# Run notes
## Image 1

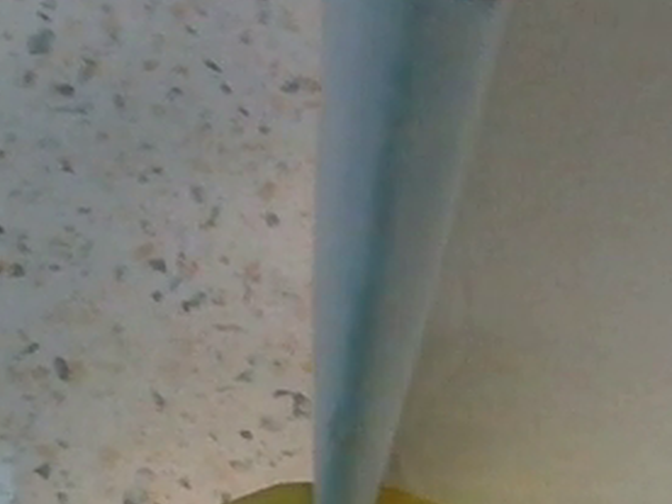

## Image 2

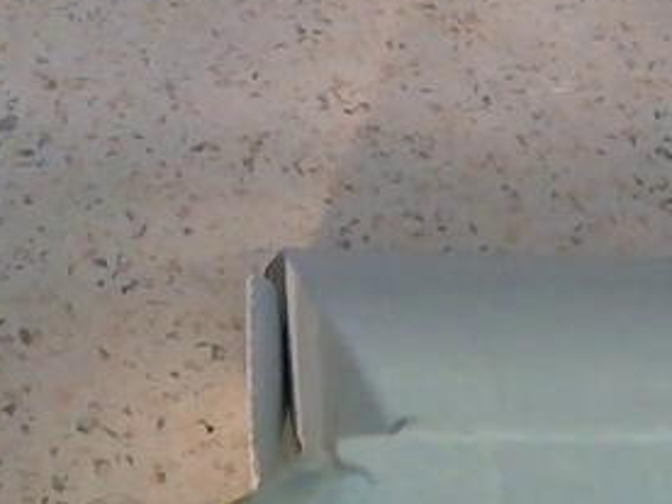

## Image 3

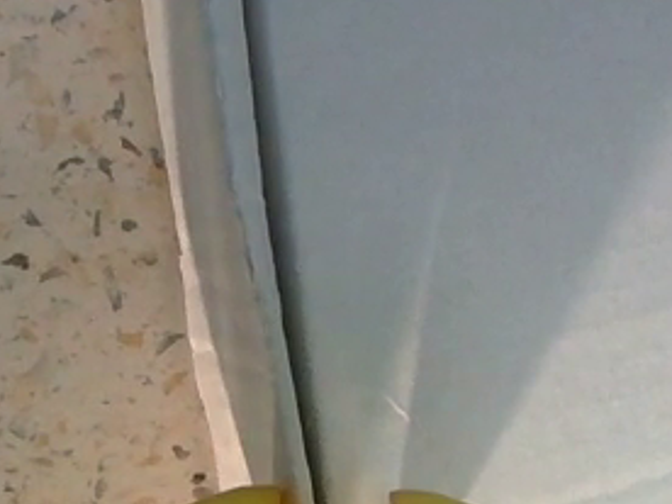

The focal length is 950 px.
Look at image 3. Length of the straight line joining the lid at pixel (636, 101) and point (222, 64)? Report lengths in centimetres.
5.3 centimeters
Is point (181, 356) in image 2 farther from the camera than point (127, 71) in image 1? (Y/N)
Y
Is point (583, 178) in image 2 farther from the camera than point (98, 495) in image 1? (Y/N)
Y
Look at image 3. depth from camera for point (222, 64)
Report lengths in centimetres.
8.9 centimeters
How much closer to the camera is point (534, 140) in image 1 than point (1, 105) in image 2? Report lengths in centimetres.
7.2 centimeters
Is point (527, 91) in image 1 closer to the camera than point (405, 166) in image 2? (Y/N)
Y
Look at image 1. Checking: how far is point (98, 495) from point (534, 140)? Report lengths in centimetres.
8.3 centimeters
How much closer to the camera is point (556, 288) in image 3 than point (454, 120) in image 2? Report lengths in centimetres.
11.9 centimeters
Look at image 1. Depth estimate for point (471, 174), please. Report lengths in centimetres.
14.0 centimeters
